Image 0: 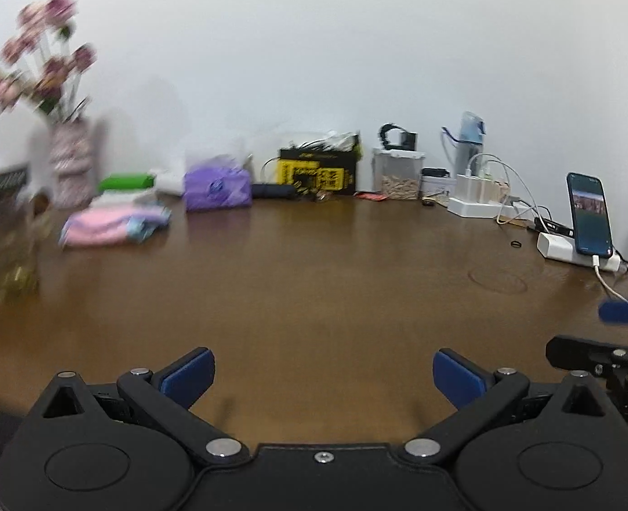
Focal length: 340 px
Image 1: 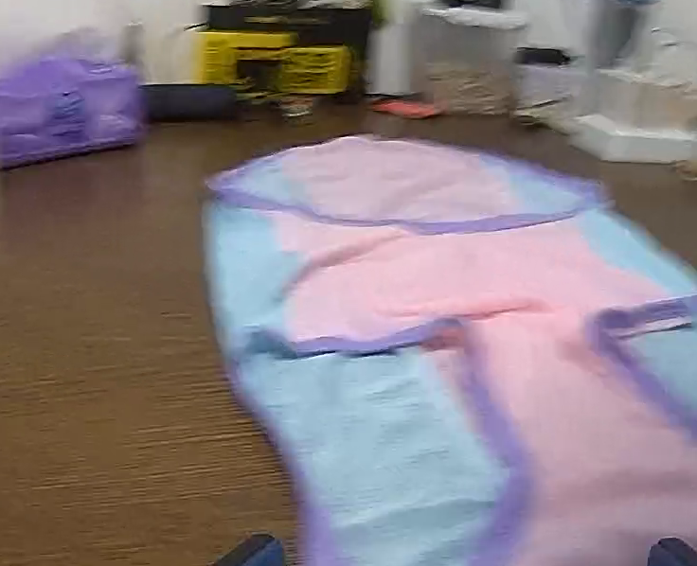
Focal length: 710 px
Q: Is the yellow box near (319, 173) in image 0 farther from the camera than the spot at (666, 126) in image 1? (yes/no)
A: Yes.
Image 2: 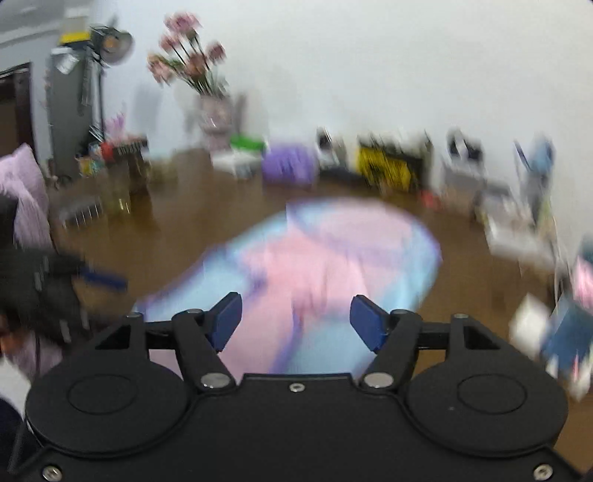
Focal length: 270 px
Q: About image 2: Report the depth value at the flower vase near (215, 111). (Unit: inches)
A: Approx. 37.9 inches.
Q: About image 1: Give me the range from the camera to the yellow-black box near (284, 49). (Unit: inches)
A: Approx. 27.0 inches.
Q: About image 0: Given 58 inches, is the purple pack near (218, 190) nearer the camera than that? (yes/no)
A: Yes.
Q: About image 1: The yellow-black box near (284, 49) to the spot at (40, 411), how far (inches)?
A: Approx. 20.8 inches.
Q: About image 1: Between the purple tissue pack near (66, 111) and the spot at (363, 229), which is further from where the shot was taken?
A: The purple tissue pack near (66, 111).
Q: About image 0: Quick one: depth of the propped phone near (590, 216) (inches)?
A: Approx. 15.9 inches.
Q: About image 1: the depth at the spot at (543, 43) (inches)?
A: Approx. 30.3 inches.
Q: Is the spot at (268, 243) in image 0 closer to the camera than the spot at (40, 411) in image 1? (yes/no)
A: No.
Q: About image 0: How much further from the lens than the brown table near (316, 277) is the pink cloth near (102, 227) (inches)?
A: Approx. 3.2 inches.
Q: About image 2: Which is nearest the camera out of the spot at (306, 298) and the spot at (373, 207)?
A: The spot at (306, 298).
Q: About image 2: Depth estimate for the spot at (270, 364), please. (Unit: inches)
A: Approx. 10.0 inches.
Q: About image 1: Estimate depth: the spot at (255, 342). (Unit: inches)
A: Approx. 11.3 inches.
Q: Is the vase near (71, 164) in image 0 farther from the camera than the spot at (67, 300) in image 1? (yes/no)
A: Yes.
